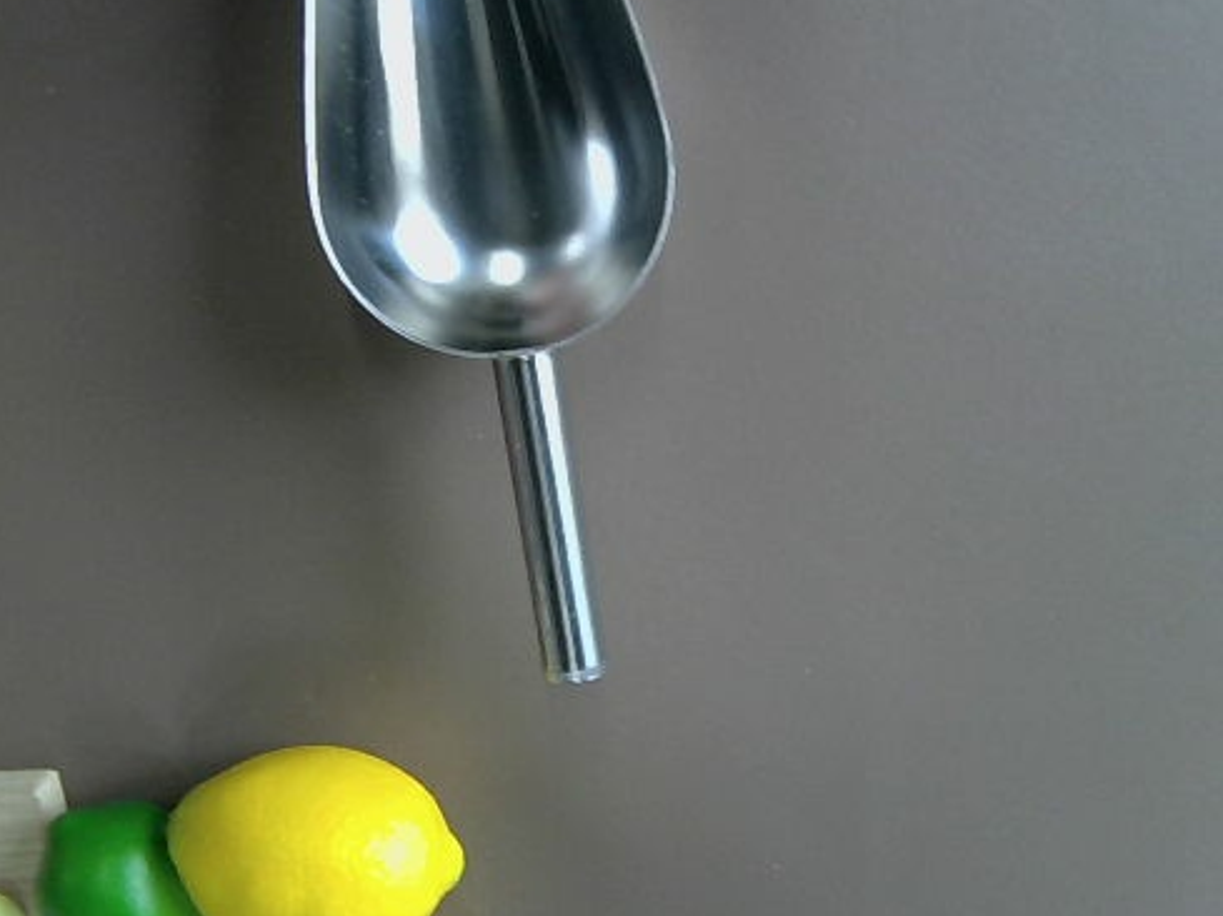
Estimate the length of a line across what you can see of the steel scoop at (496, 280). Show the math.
Real size ≈ 8.0 cm
Edges: (343, 280), (639, 280)
Size in the image = 639 - 343 = 296 px
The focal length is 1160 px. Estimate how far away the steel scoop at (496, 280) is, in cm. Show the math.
Depth = focal length × real size / size in the image = 1160 × 8.0 / 296 = 31.4 cm
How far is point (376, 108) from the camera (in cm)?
32.0
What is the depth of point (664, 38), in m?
0.342
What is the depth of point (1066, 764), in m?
0.413
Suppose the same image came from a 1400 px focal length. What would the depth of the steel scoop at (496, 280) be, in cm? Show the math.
Depth = focal length × real size / size in the image = 1400 × 8.0 / 296 = 37.8 cm
